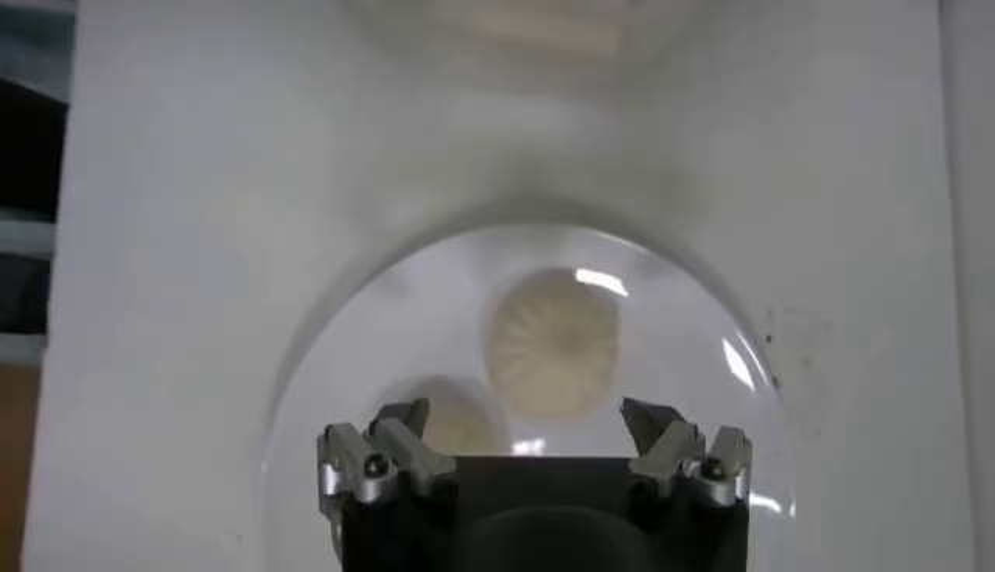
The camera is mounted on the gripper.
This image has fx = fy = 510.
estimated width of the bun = 7.8 centimeters.
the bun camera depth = 29.9 centimeters.
